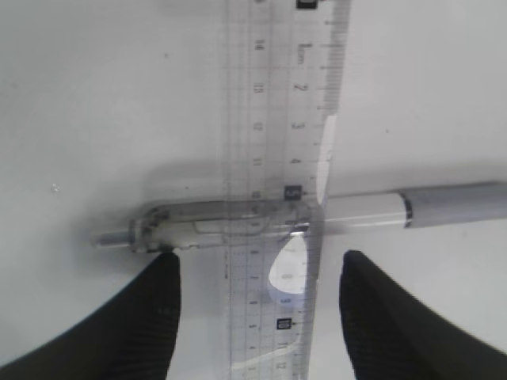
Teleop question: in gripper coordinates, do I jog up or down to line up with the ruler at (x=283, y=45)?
up
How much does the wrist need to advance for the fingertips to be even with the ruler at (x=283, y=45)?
8 millimeters
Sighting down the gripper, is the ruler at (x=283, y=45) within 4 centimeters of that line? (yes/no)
no
